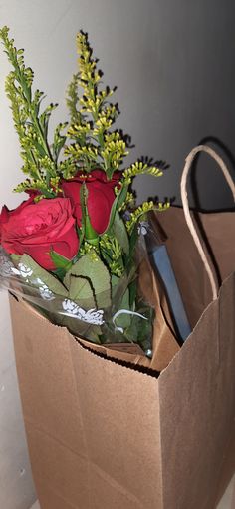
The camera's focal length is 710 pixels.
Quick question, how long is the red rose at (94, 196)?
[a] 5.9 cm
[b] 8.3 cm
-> a
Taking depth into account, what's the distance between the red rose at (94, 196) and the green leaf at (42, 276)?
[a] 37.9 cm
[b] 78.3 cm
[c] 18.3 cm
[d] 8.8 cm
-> d
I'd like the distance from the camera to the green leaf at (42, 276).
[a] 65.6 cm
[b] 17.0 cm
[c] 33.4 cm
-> a
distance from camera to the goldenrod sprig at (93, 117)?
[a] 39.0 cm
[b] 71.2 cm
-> b
